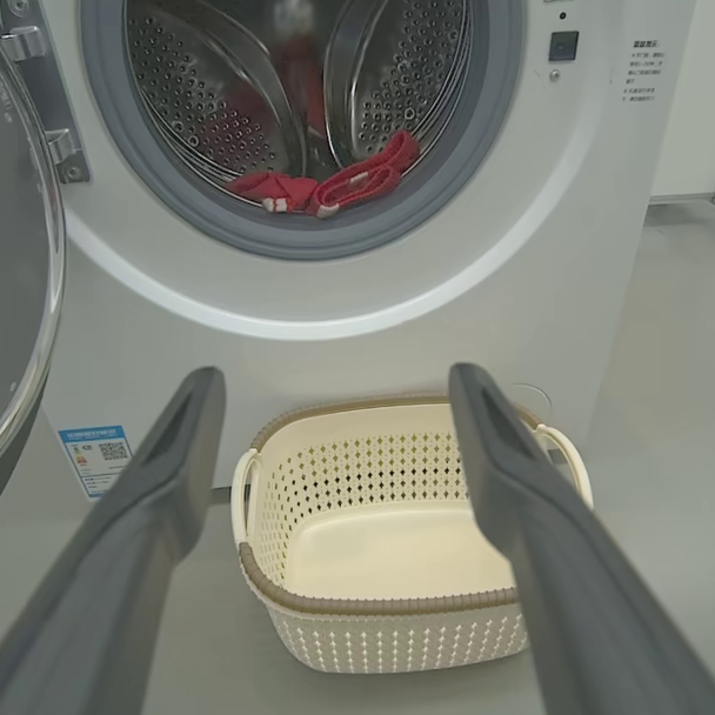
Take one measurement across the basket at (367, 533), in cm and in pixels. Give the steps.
Physical size ≈ 22.0 cm
Opposite edges: (339, 405), (399, 672)
Size in the image = √((399 − 339)² + (672 − 405)²) = 274 px
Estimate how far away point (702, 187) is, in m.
1.129
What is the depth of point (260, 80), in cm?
74.7
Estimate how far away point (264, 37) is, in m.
0.710
